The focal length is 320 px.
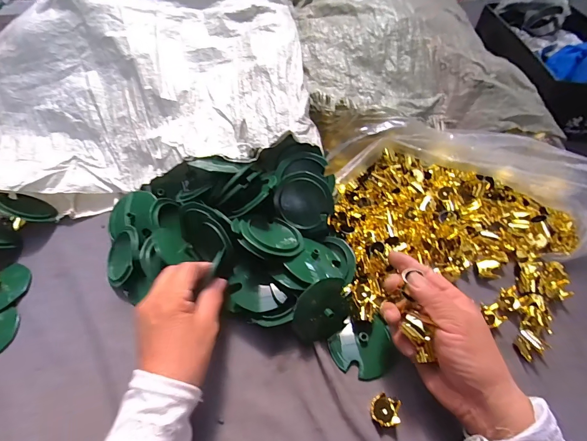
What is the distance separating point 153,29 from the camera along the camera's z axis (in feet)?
1.692

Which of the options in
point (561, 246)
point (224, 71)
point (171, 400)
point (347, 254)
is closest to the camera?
point (171, 400)

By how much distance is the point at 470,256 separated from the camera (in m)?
0.427

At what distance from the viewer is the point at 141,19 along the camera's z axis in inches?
20.18

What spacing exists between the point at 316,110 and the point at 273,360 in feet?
1.102

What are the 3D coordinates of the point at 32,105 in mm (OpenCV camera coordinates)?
(-416, -183, 515)

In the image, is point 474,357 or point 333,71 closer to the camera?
point 474,357

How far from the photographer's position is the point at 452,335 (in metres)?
0.268

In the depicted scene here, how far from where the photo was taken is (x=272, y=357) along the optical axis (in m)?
0.358

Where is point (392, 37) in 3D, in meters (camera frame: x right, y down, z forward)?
(0.159, -0.294, 0.520)

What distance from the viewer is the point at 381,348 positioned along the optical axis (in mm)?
362

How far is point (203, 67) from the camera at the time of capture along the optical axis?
514 millimetres

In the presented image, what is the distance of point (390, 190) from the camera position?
46.3 centimetres

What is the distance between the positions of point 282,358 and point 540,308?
0.991ft

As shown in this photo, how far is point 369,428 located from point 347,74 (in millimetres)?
469

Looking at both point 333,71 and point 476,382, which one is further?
point 333,71

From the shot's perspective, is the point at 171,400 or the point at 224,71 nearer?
the point at 171,400

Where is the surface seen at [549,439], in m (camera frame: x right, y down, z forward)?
(0.188, 0.161, 0.238)

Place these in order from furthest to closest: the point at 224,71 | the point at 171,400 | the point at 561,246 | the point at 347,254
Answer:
the point at 224,71
the point at 561,246
the point at 347,254
the point at 171,400

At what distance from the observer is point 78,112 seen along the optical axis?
500 mm

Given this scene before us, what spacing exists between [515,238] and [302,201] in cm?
30.3

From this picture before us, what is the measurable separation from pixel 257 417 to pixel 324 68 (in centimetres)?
48.0

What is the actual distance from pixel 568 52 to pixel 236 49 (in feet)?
1.856
